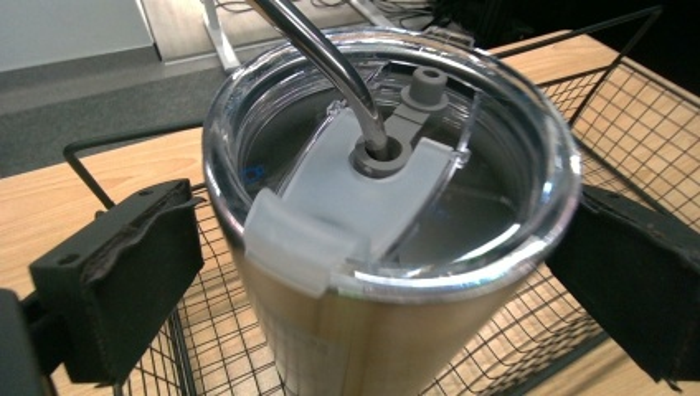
Pixel (623, 94) — depth? Reply in plain English.
38.3 cm.
how far is it pixel (568, 164) to pixel (210, 301)
Reply in plain English.
That's roughly 21.2 cm.
What's the spatial distance between pixel (623, 94) and pixel (170, 101)? Reply in plain English.
136.1 cm
What's the z-distance of pixel (400, 141) from the camera? Reply in plain English.
I'd estimate 8.7 cm.
